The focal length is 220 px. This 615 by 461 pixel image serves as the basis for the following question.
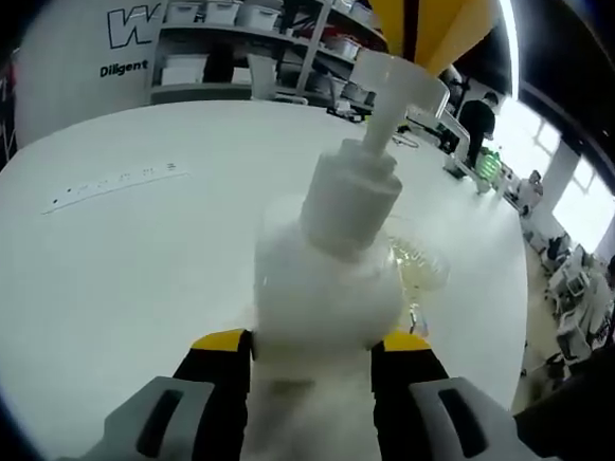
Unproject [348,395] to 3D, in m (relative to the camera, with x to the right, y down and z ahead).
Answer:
(0.033, 0.134, 0.144)

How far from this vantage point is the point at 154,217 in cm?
22.9

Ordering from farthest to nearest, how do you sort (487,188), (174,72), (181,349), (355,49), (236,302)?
(355,49) > (174,72) > (487,188) > (236,302) > (181,349)

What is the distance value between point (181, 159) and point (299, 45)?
2911mm

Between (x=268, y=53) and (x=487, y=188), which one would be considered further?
(x=268, y=53)

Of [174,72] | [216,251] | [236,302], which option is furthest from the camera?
[174,72]

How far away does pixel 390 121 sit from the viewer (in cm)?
6.0

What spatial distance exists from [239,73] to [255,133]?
197.0 cm

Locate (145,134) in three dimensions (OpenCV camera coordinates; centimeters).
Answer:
(-39.0, -23.1, 40.0)

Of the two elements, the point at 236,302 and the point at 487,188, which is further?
the point at 487,188

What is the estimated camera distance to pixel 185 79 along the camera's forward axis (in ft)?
4.683

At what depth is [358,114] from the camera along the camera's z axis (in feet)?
3.258

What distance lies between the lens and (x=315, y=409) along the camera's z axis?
0.428 ft

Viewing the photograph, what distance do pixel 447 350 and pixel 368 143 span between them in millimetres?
248

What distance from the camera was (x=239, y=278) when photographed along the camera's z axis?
0.206 m

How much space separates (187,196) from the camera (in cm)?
27.5

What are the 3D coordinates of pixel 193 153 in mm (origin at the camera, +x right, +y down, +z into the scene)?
(-216, -145, 369)

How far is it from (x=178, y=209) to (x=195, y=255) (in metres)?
0.081

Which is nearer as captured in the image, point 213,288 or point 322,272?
point 322,272

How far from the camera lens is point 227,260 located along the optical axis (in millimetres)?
218

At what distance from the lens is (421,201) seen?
18.55 inches

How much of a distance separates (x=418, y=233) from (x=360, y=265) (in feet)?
1.074

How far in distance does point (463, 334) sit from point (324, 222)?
0.891 feet
